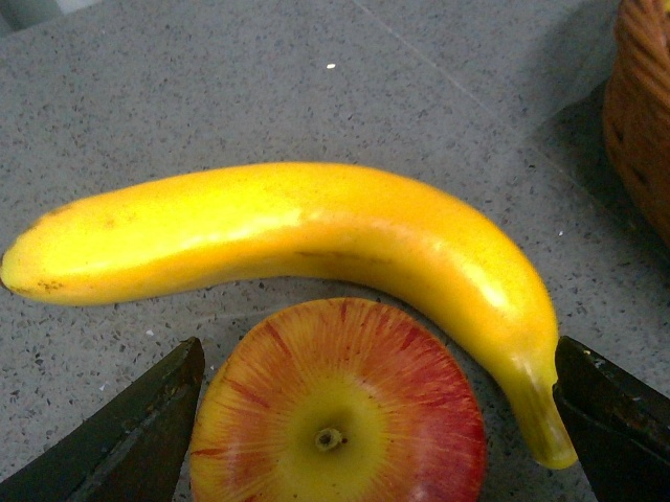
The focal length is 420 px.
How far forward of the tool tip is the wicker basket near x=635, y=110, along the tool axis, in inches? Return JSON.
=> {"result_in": 3.1}
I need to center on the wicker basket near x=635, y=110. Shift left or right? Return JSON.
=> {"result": "right"}
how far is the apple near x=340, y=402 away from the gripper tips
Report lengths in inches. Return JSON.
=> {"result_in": 0.8}
